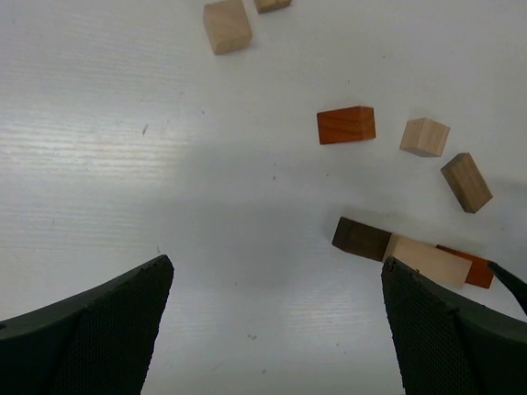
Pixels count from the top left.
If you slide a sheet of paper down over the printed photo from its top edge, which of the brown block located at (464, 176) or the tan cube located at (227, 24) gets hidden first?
the tan cube

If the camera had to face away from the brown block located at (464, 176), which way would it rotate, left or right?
left

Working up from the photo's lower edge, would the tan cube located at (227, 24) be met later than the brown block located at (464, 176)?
yes

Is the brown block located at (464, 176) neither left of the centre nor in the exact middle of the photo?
yes

